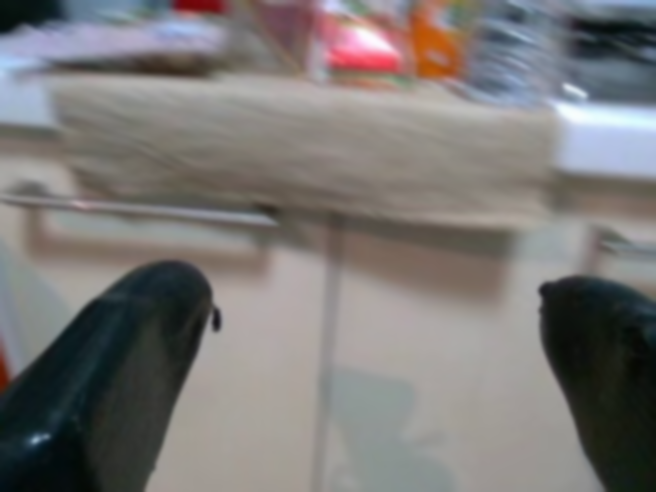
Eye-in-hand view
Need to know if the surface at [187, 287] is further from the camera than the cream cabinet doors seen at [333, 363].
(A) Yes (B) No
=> (B)
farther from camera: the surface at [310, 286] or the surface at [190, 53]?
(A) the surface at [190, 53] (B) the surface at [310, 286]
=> (B)
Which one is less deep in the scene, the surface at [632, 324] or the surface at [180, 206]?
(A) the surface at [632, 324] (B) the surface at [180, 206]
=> (A)
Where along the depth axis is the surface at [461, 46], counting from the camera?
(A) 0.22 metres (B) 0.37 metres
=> (B)
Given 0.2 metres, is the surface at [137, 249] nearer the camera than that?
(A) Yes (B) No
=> (B)
